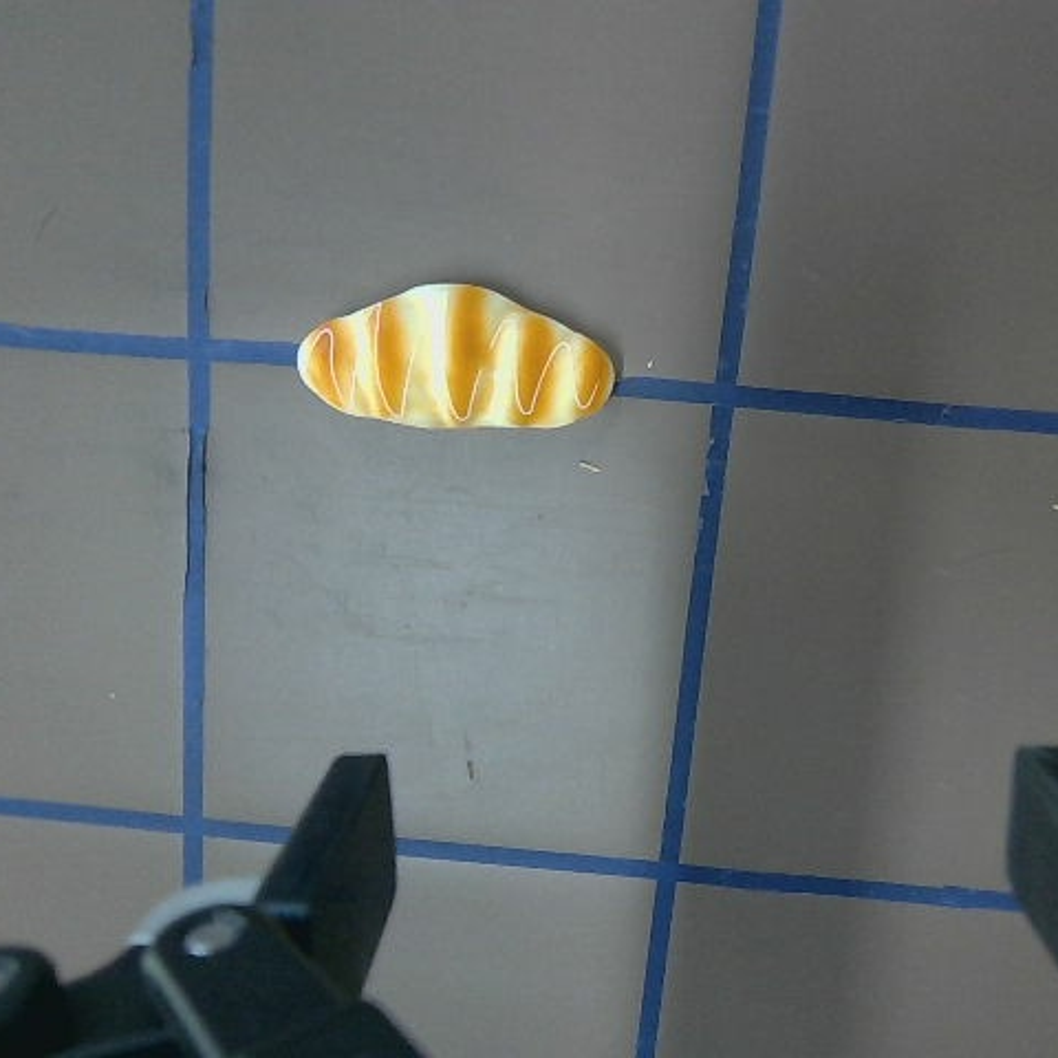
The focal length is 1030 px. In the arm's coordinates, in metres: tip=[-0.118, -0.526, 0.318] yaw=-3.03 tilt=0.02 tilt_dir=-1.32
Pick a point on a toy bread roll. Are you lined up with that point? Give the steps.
Toy bread roll: at (444, 353)
Where the gripper would land: (669, 483)
Gap right in the picture ≈ -0.095 m
Gap up in the picture ≈ 0.061 m
Picture right, in the arm's axes = (cos(yaw), sin(yaw)) = (cos(-3.03), sin(-3.03)) = (-0.994, -0.111)
Picture up, in the arm's axes = (-sin(yaw), cos(yaw)) = (0.111, -0.994)
Move = gap right × picture right + gap up × picture up = -0.095 × (-0.994, -0.111) + 0.061 × (0.111, -0.994) = (0.101, -0.050) m
Target = tip + move = (-0.118, -0.526) + (0.101, -0.050) = (-0.017, -0.576) m
Distance to move = √(0.101² + (-0.050)²) = 0.113 m
Lined up (within 0.02 m)? 0.113 ≥ 0.02, so no
